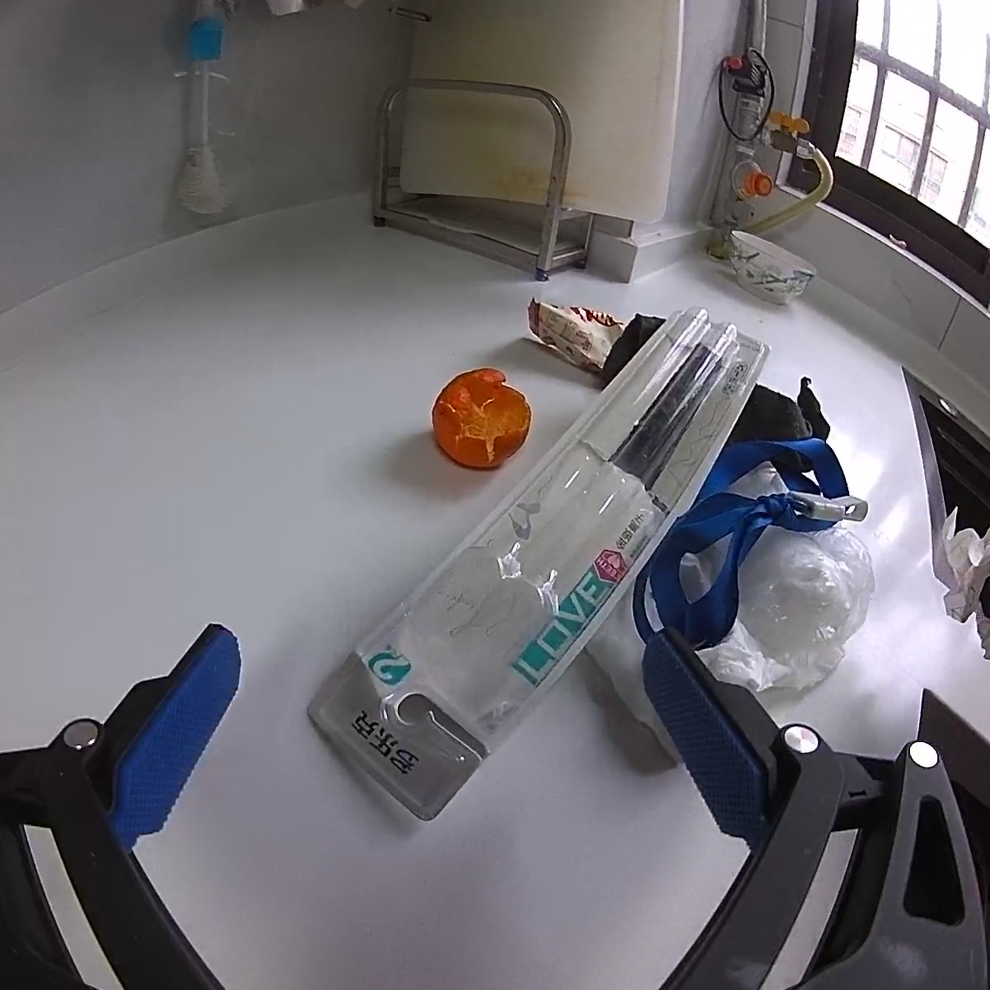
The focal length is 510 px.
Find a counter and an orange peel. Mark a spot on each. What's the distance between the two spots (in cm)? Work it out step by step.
Counter: at (129, 464), depth ≈ 20.9 cm
Orange peel: at (482, 417), depth ≈ 20.9 cm
Difference across the image ≈ 16.7 cm
Depth difference = 20.9 − 20.9 = 0.0 cm
Total distance = √(difference across the image² + depth difference²) = √(16.7² + 0.0²) = 16.7 cm
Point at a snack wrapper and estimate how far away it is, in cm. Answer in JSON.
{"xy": [569, 328], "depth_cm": 27.8}
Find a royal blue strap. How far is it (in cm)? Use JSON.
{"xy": [749, 529], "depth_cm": 14.7}
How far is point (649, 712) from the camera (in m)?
0.142
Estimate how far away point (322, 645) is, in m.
0.157
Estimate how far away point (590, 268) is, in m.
0.442
